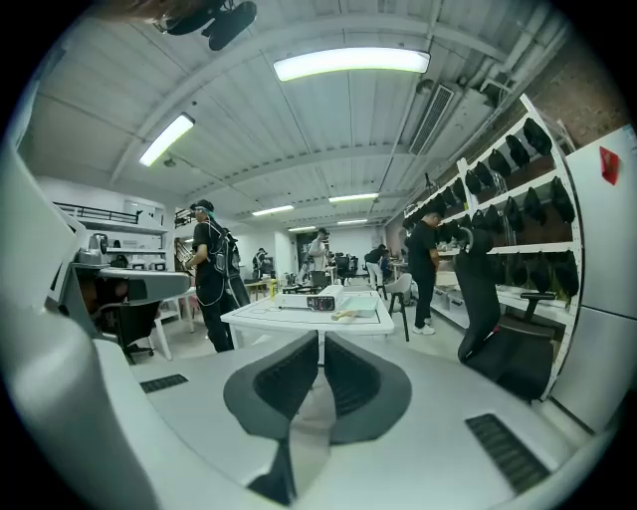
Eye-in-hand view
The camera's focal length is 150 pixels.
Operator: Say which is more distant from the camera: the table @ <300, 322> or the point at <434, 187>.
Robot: The point at <434, 187> is further.
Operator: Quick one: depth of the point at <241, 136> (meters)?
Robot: The camera is 1.746 meters from the point at <241, 136>.
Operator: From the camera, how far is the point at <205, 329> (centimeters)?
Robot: The point at <205, 329> sits about 211.9 centimeters away.
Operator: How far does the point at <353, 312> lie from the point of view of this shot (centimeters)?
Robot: The depth is 62.1 centimeters.
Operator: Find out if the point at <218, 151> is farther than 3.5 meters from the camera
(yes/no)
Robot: No.
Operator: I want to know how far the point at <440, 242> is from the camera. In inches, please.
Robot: Around 75.4 inches.
